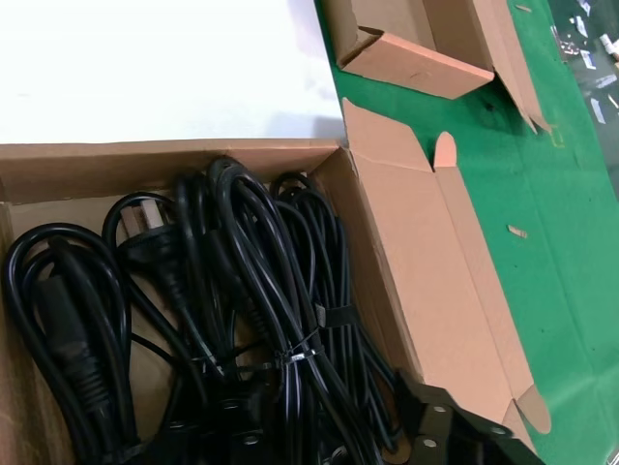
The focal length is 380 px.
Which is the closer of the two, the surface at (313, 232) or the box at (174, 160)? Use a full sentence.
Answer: Comparing how far the surface at (313, 232) and the box at (174, 160) are from the camera, the nearer is the box at (174, 160).
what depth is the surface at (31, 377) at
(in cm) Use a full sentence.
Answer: The z-distance from the camera to the surface at (31, 377) is 16.0 cm.
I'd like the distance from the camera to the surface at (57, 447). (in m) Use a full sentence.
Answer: The range from the camera to the surface at (57, 447) is 0.160 m.
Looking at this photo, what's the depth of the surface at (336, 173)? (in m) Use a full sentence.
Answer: From the lens, the surface at (336, 173) is about 0.252 m away.
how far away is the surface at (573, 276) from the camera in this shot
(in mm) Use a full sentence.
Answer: The camera is separated from the surface at (573, 276) by 493 mm.
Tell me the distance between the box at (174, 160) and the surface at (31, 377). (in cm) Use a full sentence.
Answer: The box at (174, 160) and the surface at (31, 377) sit about 11.3 cm from each other.
